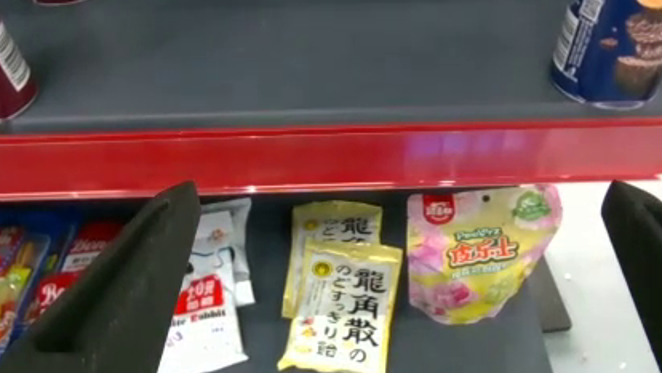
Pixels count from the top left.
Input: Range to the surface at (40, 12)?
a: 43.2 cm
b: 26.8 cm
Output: a
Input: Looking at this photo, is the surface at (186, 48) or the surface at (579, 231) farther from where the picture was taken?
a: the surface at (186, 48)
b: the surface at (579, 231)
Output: b
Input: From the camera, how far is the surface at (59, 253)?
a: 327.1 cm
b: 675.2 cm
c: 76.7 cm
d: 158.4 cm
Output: c
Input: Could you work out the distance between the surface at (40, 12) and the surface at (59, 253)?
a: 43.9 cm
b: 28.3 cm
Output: a
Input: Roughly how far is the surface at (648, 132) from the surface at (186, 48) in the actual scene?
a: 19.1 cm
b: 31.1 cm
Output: b
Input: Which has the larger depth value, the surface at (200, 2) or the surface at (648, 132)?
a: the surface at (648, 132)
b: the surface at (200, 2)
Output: b
